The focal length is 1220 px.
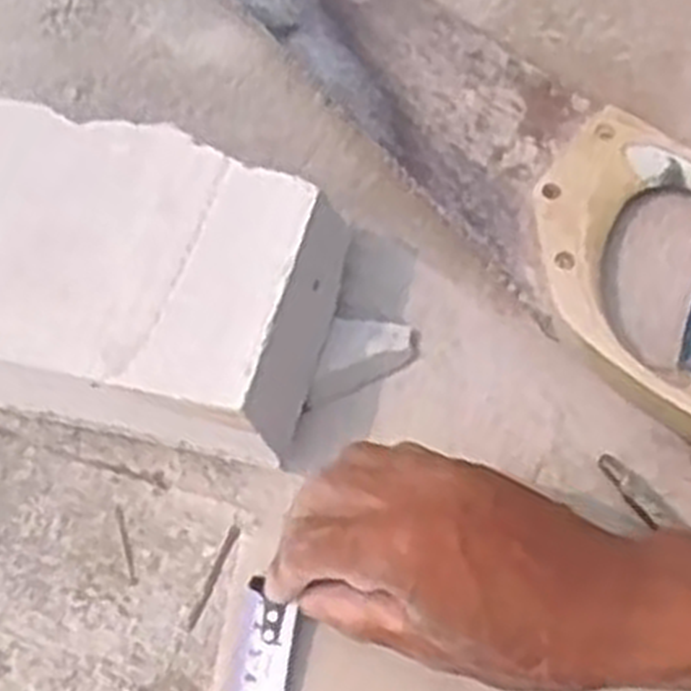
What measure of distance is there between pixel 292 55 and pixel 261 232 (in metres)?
0.157

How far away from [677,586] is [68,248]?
29.6cm

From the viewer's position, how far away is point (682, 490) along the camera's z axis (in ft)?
1.846

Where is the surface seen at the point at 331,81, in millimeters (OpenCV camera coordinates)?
(-6, -137, 633)

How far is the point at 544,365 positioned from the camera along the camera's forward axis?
0.591 m

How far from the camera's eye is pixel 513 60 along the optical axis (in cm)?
63.4

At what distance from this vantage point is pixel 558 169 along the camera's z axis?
59.6 centimetres

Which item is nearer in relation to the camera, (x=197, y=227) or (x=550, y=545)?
(x=550, y=545)

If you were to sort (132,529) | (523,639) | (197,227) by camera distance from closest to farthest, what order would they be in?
(523,639), (197,227), (132,529)

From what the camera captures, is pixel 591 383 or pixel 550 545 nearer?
pixel 550 545

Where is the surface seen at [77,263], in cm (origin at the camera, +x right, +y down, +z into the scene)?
(-11.6, -3.6, 54.0)

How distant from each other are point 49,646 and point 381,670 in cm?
18.5

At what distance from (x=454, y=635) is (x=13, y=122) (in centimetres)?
31.2

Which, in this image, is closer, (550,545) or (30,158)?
(550,545)

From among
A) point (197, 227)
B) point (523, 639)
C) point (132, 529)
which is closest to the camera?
point (523, 639)

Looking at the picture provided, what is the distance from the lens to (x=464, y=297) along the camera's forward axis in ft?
1.987

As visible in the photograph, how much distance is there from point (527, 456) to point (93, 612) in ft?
0.714

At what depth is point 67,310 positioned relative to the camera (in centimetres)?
53.2

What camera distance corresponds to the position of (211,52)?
65.6 cm

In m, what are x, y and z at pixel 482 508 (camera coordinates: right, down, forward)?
(0.049, 0.058, 0.431)

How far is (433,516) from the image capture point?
0.428 metres

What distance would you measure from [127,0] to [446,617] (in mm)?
405

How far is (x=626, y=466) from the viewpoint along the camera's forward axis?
56.8 centimetres
